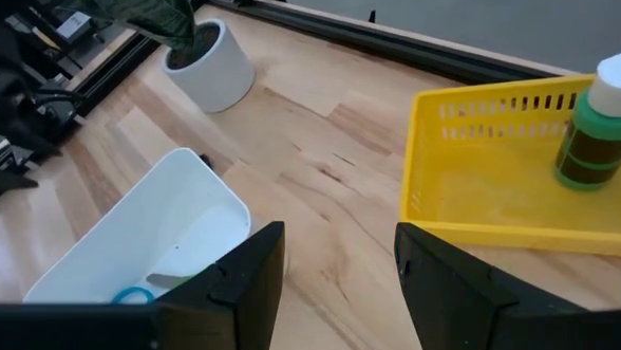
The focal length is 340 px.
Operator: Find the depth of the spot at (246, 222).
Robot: About 13.3 inches.
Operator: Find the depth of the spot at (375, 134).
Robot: About 13.3 inches.
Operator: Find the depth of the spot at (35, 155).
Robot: About 22.7 inches.
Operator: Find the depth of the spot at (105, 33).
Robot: About 124.6 inches.
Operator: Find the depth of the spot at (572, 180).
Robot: About 9.2 inches.
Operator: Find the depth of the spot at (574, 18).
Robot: About 52.0 inches.
